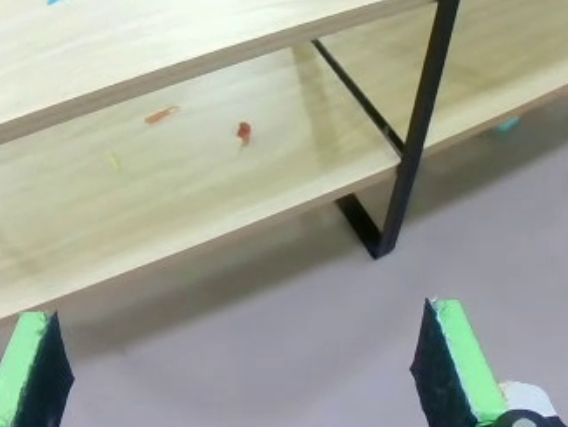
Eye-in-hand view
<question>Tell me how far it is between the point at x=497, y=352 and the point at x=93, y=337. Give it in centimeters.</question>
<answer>39.3 centimeters</answer>
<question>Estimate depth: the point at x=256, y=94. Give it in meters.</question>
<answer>0.549 meters</answer>
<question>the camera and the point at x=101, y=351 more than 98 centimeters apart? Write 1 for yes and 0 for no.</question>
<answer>0</answer>
